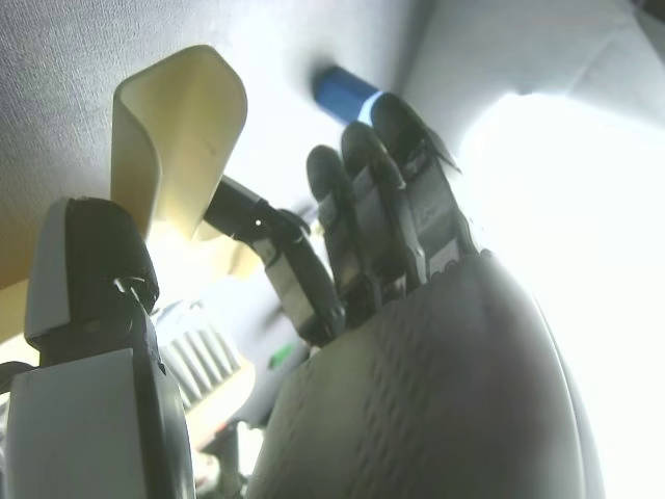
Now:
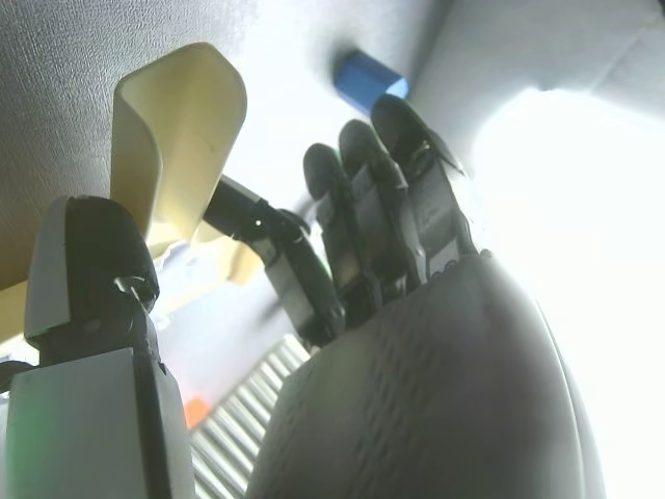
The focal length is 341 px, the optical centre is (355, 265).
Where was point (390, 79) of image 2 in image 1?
[368, 94]
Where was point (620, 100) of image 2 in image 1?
[597, 100]
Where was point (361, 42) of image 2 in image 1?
[339, 58]
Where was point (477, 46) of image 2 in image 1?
[456, 54]
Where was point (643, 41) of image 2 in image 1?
[615, 42]
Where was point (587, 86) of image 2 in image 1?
[564, 89]
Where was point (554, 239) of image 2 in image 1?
[545, 239]
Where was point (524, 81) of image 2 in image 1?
[503, 87]
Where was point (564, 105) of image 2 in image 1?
[544, 108]
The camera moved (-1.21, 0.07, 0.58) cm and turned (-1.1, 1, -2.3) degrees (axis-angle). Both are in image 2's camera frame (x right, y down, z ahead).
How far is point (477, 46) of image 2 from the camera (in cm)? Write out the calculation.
In image 1: (456, 54)
Lens distortion: small
With the camera's turn undone = (456, 54) rotated by (1.1, -1, 2.3) degrees = (459, 50)
Parallax in x = 459 − 477 = -18 px
Pixels from centre = 459 − 355 = 104 px
Depth = (focal length × move right − pixels from centre × move ahead) ÷ parallax = (341 × (-1.21) − 104 × 0.58) ÷ (-18) = (-412.61 − 60.32) ÷ (-18) = -472.93 ÷ (-18) = 26.3 cm
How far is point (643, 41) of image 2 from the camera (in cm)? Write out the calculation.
In image 1: (615, 42)
Lens distortion: too large to triangulate
Depth ≈ 20.2 cm
